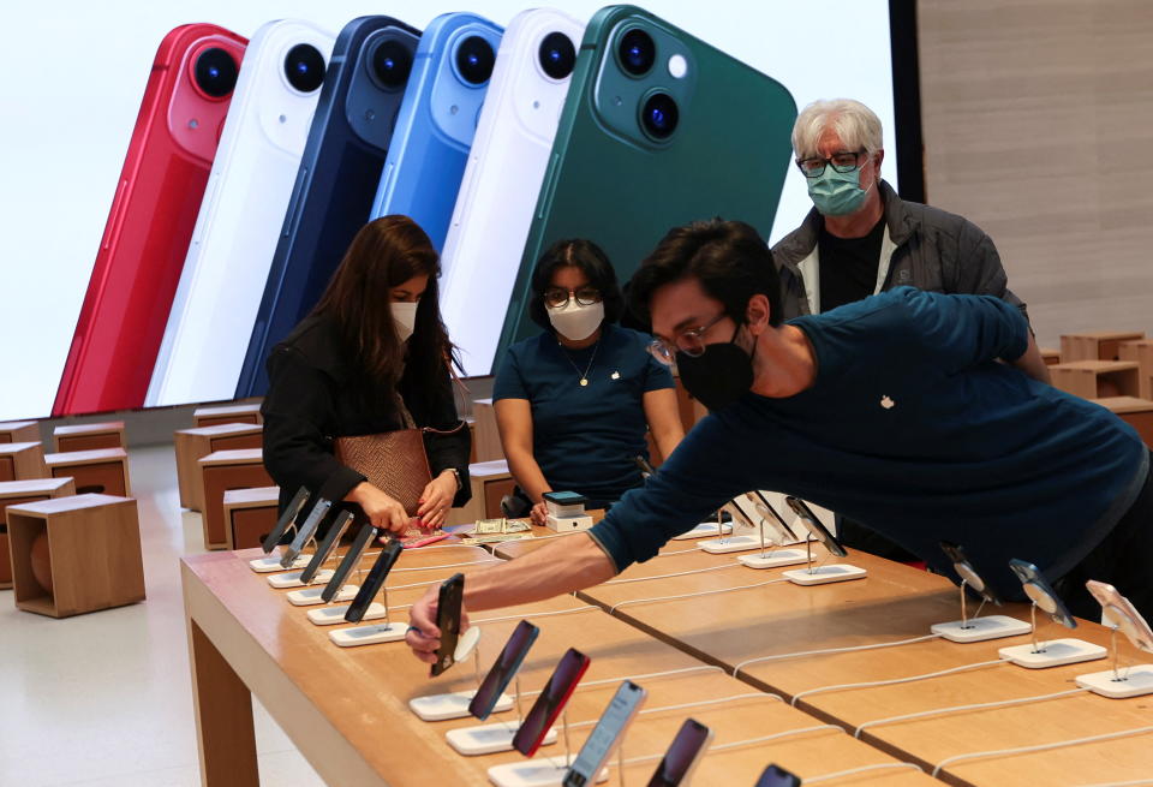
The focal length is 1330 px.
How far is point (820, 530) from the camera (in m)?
2.230
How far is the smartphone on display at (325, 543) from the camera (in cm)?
242.8
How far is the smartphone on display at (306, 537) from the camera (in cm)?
249.8
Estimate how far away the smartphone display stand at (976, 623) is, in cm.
187.4
